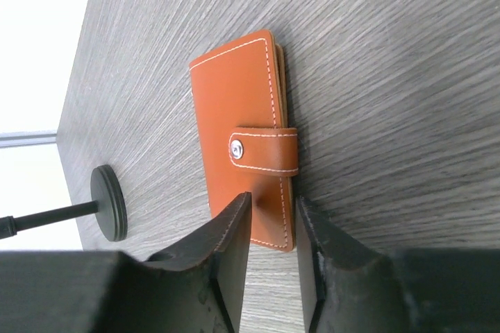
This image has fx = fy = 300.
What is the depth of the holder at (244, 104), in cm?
15.3
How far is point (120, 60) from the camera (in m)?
0.313
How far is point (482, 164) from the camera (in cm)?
9.5
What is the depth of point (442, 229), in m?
0.108
